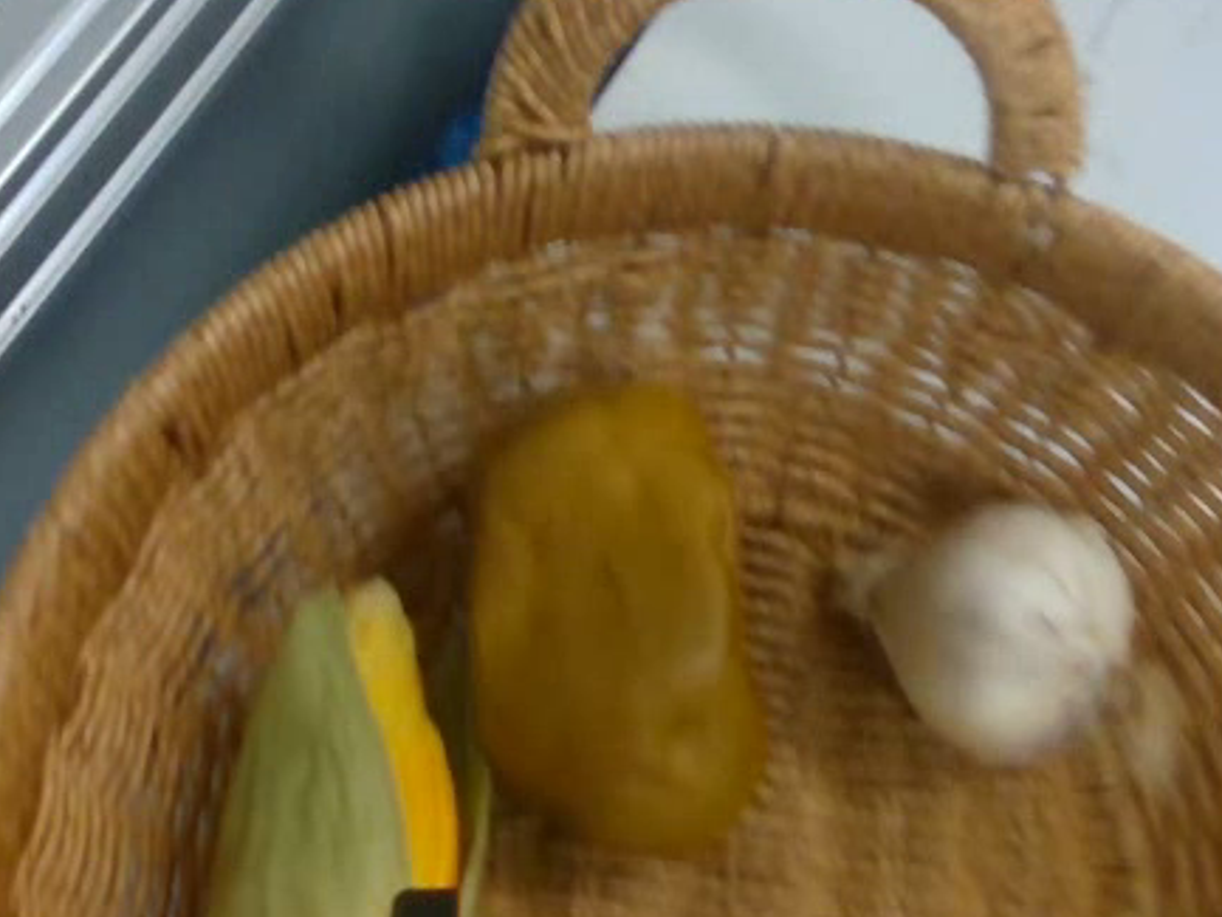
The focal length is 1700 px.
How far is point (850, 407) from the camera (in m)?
0.360
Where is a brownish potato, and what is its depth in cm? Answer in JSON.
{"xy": [611, 622], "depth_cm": 30.4}
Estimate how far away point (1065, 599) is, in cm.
31.5
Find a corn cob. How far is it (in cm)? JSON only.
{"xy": [325, 836], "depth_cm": 28.7}
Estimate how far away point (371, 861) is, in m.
0.285
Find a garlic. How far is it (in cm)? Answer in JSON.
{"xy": [1006, 633], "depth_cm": 31.5}
